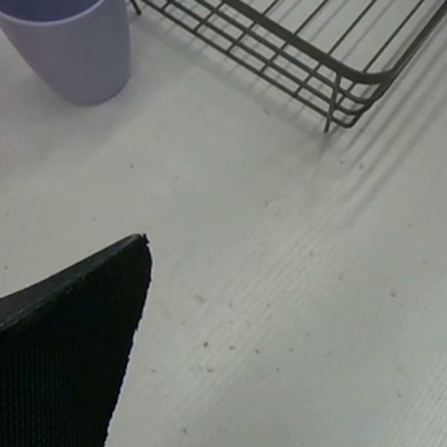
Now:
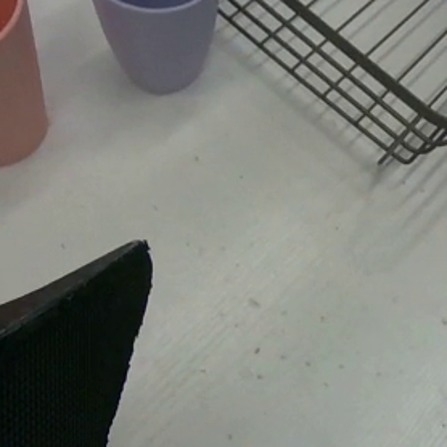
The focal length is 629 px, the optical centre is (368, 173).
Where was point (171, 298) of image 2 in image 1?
hidden
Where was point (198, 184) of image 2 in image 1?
[134, 189]
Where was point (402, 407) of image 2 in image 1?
[356, 382]
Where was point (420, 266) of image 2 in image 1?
[364, 241]
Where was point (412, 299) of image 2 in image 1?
[359, 275]
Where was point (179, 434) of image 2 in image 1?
[134, 434]
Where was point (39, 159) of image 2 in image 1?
out of view
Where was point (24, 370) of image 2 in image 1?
on the gripper
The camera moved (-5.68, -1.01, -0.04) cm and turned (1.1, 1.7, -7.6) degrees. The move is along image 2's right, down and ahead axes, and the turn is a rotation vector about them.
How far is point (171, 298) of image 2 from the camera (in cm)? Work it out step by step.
In image 1: hidden, so can't triangulate
Depth ≈ 37.9 cm
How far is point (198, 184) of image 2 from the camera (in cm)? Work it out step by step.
In image 1: (134, 189)
Lens distortion: small
Corrected for the turn = (134, 189) rotated by (-1.1, -1.7, 7.6) degrees = (112, 169)
Parallax in x = 112 - 198 = -86 px
Pixels from centre = 112 - 368 = -256 px
Depth = (focal length × move right - pixels from centre × move ahead) / parallax = (629 × (-5.68) - (-256) × (-0.04)) / (-86) = (-3572.72 - 10.24) / (-86) = -3582.96 / (-86) = 41.7 cm
